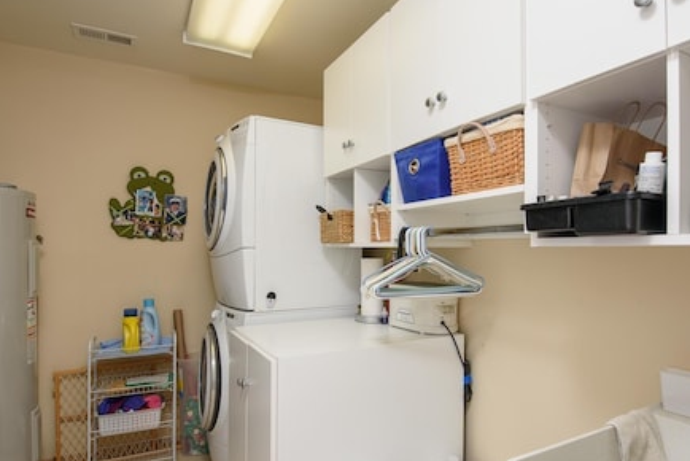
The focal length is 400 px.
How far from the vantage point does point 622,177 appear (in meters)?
0.97

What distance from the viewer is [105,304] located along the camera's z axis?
2967 millimetres

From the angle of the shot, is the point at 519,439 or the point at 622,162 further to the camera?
the point at 519,439

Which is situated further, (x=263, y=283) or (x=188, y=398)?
(x=188, y=398)

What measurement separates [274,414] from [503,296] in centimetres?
102

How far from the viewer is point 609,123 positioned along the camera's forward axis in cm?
107

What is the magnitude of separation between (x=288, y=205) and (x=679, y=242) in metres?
1.81

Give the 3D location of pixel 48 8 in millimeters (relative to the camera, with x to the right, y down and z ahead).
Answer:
(-1687, -1250, 2444)

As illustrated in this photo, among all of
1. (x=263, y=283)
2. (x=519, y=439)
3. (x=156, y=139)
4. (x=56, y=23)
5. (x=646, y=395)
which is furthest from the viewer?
(x=156, y=139)

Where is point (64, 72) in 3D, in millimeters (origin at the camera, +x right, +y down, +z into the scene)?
(-1964, -1092, 2970)

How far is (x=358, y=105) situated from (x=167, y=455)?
2767 millimetres

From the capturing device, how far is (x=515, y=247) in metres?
1.61

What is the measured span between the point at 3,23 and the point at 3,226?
1.33 metres

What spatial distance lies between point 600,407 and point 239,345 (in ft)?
4.81

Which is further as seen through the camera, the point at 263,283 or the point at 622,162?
the point at 263,283

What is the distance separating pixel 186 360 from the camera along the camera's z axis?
3.06m

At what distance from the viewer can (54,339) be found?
282 cm

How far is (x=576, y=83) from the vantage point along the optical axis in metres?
0.93

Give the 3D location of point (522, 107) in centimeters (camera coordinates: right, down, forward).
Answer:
(48, -32, 109)

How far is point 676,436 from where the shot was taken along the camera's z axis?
1.01 m

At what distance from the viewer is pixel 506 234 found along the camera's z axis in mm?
1371

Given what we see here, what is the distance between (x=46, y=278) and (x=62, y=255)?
0.19 meters

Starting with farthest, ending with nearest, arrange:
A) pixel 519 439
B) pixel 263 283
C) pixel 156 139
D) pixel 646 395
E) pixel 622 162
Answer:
pixel 156 139 > pixel 263 283 > pixel 519 439 > pixel 646 395 > pixel 622 162
